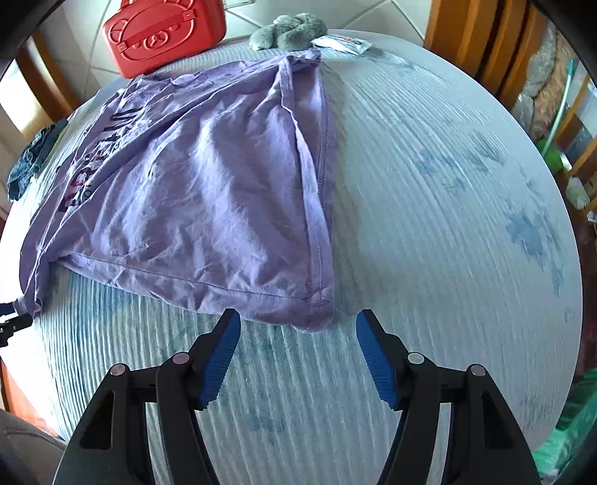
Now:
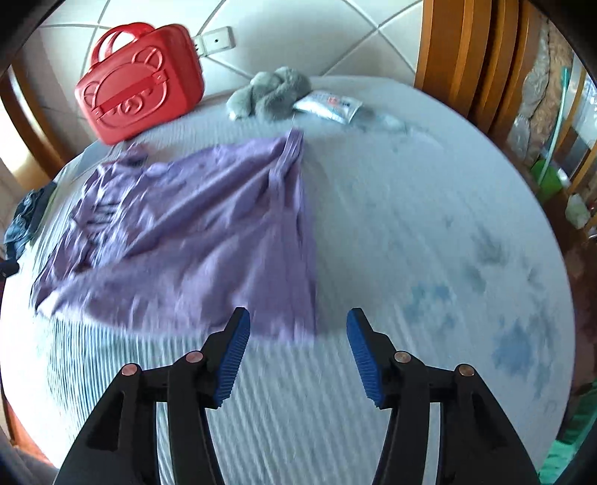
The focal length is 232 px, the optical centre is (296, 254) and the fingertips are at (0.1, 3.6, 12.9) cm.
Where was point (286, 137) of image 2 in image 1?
[306, 55]
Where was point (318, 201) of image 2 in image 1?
[335, 91]
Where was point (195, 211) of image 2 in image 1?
[222, 102]
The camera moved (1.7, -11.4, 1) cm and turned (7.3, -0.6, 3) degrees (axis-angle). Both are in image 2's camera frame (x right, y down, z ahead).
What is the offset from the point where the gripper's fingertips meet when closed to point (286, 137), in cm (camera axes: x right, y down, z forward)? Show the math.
Same point in image 1: (306, 55)
Lens distortion: too large to triangulate
Depth ≈ 28.5 cm
Right of the camera ≈ -1.4 cm
Down from the camera ≈ -15.9 cm
From the fingertips = (right, down, depth) - fingertips = (-1.4, -15.9, 28.5) - (0.1, 3.6, 12.9) = (-1.5, -19.5, 15.6) cm
Between the fingers? no
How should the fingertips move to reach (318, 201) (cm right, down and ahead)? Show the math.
Same point in image 1: (335, 91)
Lens distortion: too large to triangulate
Depth ≈ 24.5 cm
Right of the camera ≈ 2.4 cm
Down from the camera ≈ -5.8 cm
From the fingertips = (right, down, depth) - fingertips = (2.4, -5.8, 24.5) - (0.1, 3.6, 12.9) = (2.3, -9.4, 11.6) cm
Between the fingers? no
